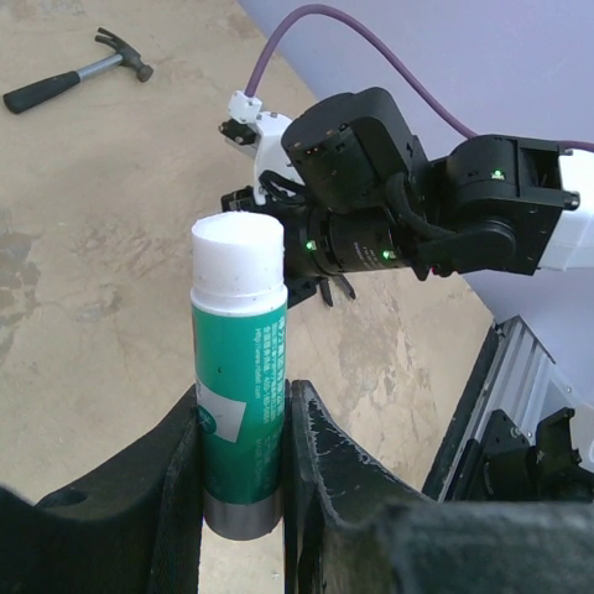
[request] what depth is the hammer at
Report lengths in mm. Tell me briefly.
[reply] 481 millimetres, roughly.
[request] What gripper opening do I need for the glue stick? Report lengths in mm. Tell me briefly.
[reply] Best guess: 18 millimetres.
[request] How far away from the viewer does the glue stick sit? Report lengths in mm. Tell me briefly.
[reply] Roughly 95 millimetres from the viewpoint.
